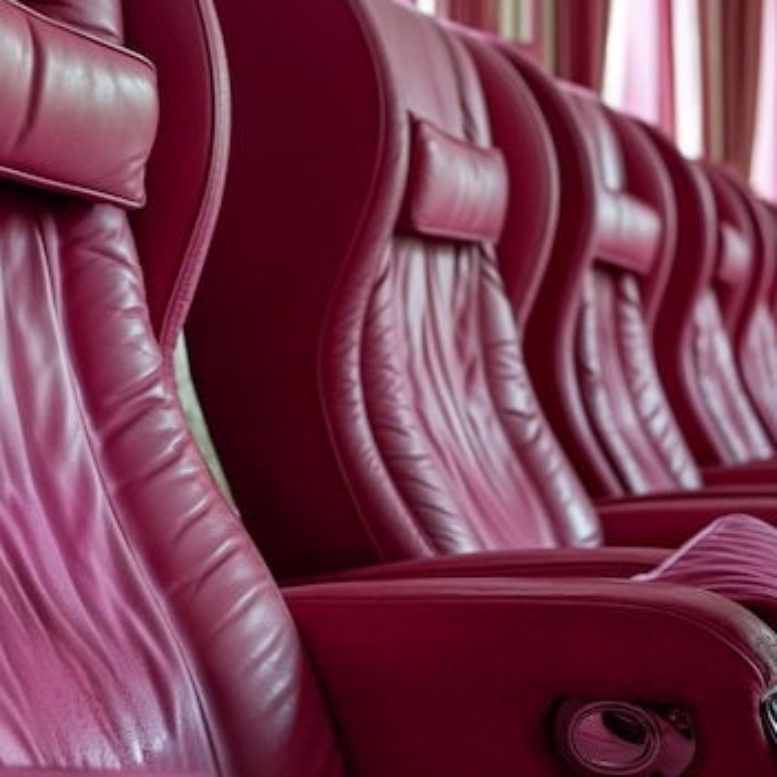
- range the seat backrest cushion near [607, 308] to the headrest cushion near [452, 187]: 1.08 meters.
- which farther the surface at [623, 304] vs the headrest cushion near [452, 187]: The surface at [623, 304].
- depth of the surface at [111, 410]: 2.32 meters.
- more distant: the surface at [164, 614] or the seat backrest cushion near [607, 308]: The seat backrest cushion near [607, 308].
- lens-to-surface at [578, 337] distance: 3.92 meters.
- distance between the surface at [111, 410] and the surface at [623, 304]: 1.98 meters.
